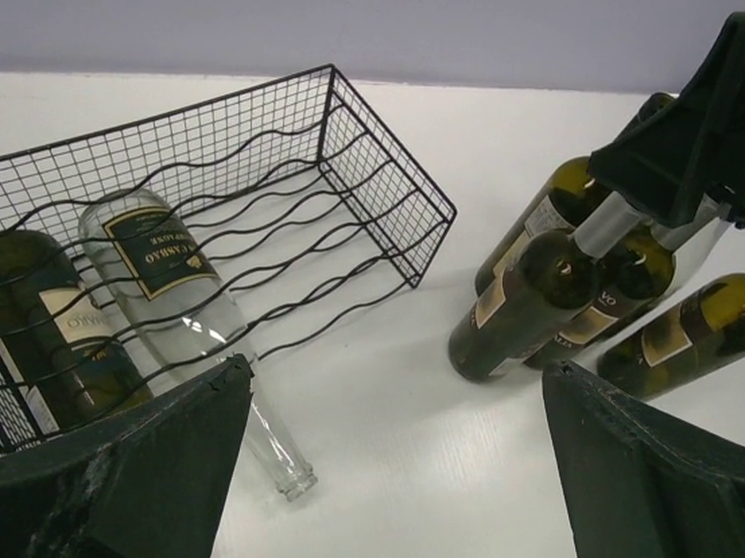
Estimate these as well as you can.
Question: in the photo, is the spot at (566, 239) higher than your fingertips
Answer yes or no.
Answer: Yes.

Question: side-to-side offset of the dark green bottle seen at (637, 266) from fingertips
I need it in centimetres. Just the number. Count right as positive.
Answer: 18.5

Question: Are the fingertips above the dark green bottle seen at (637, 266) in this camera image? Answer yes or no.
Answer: No.

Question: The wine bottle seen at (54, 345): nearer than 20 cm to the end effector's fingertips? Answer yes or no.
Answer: No.

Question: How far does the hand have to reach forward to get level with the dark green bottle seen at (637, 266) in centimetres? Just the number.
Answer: 22.2

